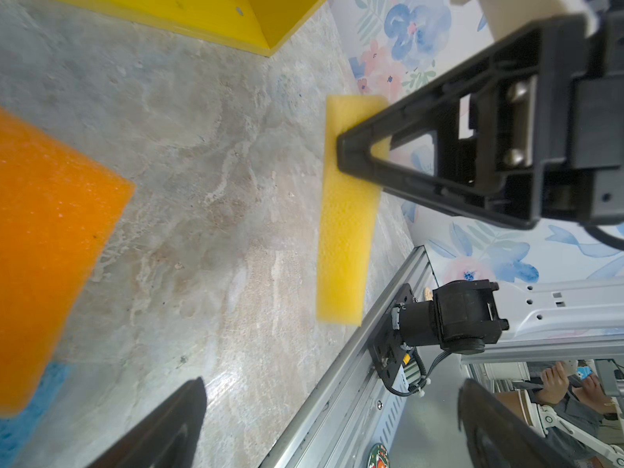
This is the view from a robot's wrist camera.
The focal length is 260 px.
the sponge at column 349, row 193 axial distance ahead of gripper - 8 cm.
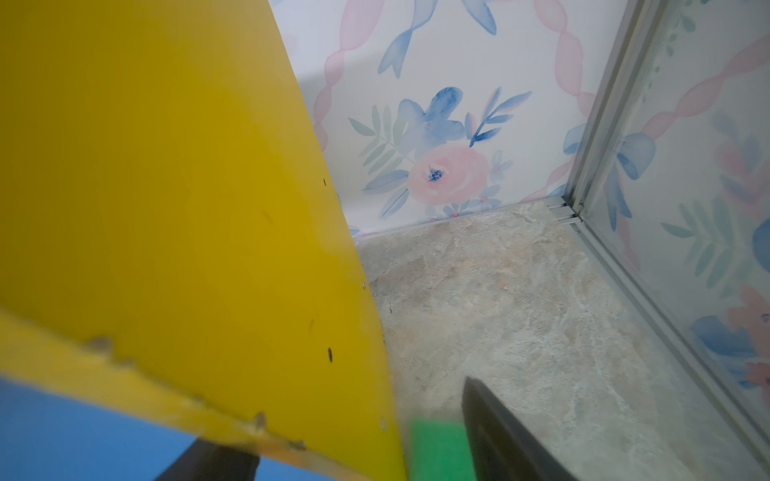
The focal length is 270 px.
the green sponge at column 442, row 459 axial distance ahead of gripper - 9 cm.
